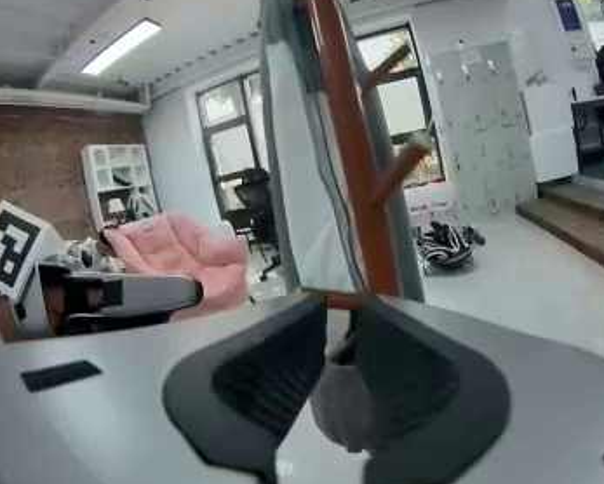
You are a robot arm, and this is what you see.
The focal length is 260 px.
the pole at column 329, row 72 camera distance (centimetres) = 21.1
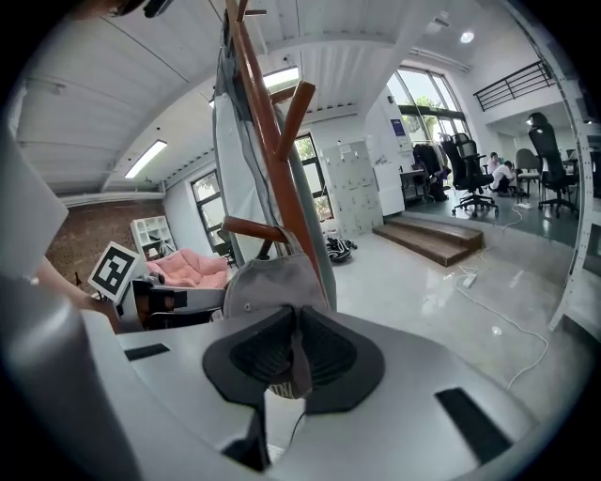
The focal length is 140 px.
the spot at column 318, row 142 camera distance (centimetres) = 282.7
